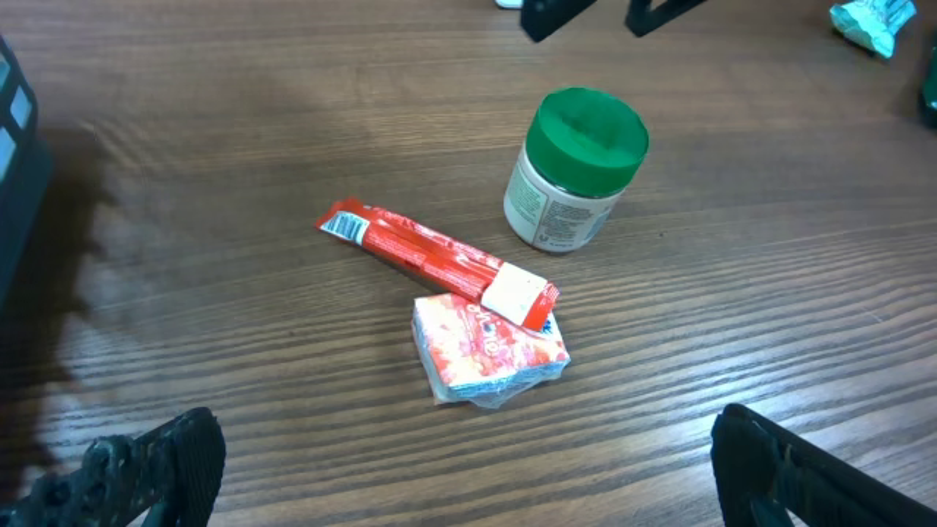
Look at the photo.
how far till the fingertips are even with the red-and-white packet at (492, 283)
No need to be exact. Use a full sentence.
Along the gripper's pointing direction, the red-and-white packet at (492, 283) lies ahead of the fingertips by 15 centimetres.
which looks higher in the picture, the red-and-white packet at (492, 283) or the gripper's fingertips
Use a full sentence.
In the picture, the red-and-white packet at (492, 283) appears higher than the gripper's fingertips.
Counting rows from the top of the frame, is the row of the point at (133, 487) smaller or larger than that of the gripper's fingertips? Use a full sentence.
The row number is larger for the point at (133, 487).
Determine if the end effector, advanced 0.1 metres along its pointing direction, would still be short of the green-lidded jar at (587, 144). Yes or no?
Yes.
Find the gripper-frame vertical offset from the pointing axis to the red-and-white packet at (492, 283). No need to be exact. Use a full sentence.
The up/down move of the end effector in its own frame that lines it up with the red-and-white packet at (492, 283) is 5 centimetres down.
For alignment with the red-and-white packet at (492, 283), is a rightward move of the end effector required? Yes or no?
Yes.
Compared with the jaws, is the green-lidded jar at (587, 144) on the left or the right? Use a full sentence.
The green-lidded jar at (587, 144) lies to the gripper's right.
